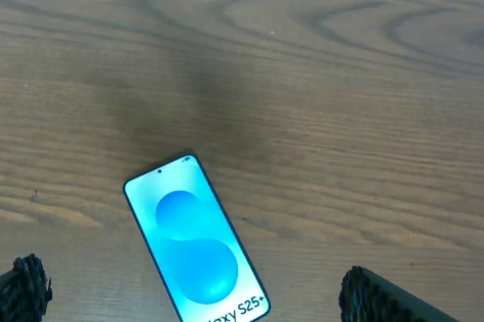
The phone at (x=219, y=299) is the target. How far do I shift sideways and vertically to align? Measure in cm. Number only. Use signs: + is right and up.
(+2.2, -15.1)
Would the phone at (x=219, y=299) remain out ahead of the end effector after it moves 7.9 cm forward? Write 1 for yes and 0 for no.
1
